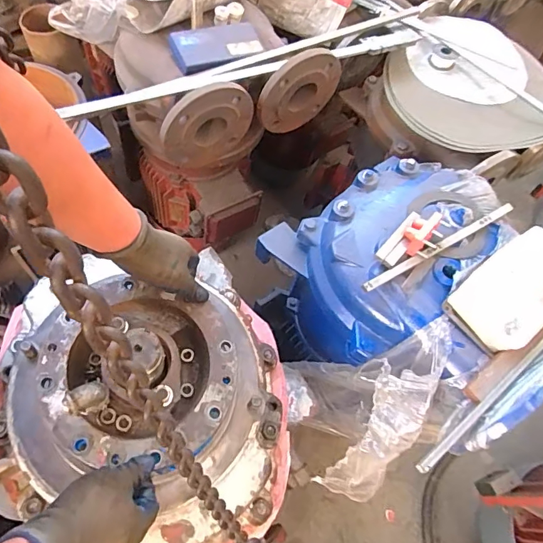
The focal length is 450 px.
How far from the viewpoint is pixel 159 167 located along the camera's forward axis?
1.08 metres

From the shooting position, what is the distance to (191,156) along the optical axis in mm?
796

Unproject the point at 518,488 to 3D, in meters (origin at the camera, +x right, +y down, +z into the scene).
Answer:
(0.527, 0.464, 1.027)

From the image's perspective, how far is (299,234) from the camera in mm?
745

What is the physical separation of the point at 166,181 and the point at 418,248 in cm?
67.8

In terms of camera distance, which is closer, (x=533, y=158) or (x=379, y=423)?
(x=379, y=423)

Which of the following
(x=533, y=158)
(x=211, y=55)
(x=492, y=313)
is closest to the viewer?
(x=492, y=313)

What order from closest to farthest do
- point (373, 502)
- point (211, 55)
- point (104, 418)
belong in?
point (104, 418), point (211, 55), point (373, 502)

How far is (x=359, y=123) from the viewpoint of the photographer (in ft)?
4.19

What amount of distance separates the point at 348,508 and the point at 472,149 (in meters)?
0.93

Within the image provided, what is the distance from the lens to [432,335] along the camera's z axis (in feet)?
2.06

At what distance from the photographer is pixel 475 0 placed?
1.11m

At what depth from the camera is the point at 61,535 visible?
375 millimetres

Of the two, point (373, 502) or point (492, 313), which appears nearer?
point (492, 313)

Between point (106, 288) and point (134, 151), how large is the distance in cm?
66.6

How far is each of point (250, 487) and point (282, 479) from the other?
0.11 m

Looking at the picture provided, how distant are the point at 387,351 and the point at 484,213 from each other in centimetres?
26.2

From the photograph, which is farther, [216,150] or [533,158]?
[533,158]

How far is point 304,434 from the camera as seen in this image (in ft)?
4.17

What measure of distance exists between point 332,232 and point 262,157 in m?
0.91

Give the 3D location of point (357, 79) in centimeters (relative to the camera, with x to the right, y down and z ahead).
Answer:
(19.7, -44.6, 103.3)

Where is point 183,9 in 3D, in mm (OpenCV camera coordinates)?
(-158, -469, 767)

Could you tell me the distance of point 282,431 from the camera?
73.2cm
